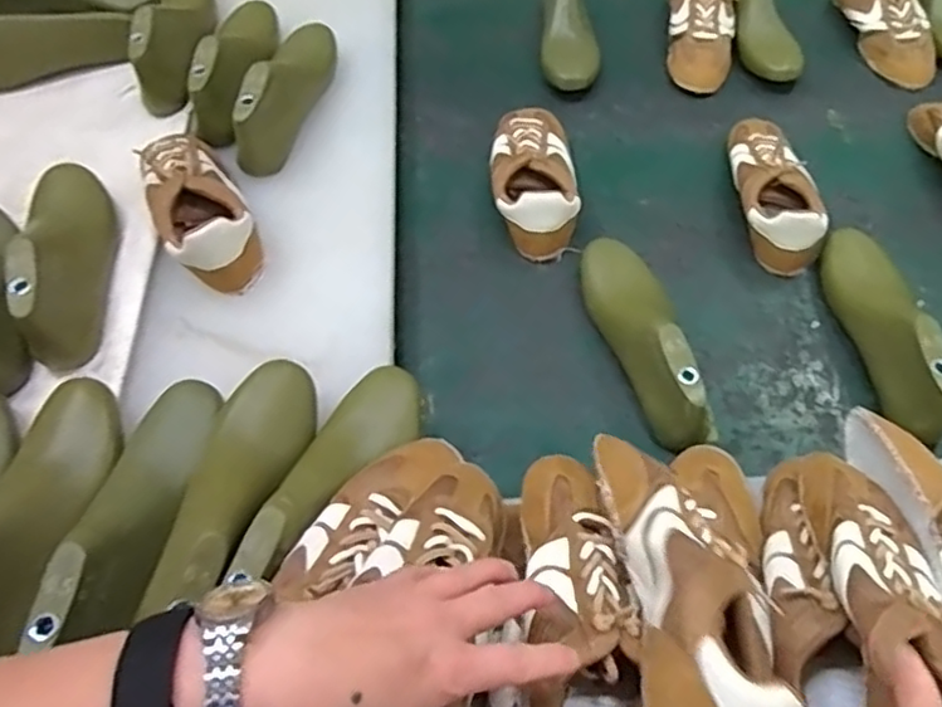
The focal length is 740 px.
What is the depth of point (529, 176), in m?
0.815
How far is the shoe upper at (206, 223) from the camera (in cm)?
73.4
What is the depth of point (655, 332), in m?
0.665
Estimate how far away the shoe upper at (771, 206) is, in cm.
84.4
